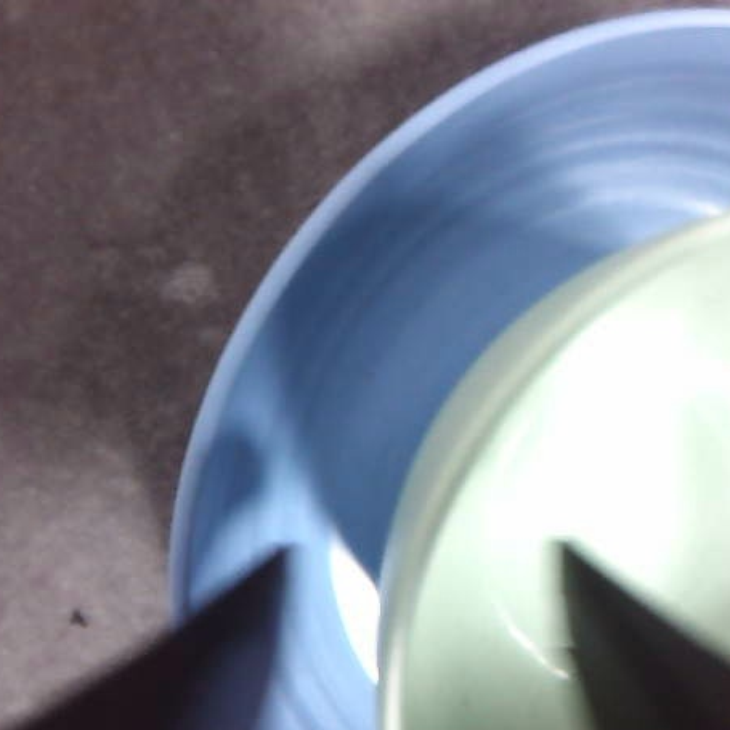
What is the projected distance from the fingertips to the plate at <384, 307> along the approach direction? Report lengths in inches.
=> Approximately 1.3 in
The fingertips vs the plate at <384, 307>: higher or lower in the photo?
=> Lower
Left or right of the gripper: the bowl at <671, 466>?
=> Right
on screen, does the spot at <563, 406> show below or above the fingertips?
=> Above
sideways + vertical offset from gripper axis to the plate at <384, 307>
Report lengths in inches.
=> Left by 0.4 in, up by 1.4 in
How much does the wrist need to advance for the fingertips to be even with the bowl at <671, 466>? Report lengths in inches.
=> Approximately 1.5 in
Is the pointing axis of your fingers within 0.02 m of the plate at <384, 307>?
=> No
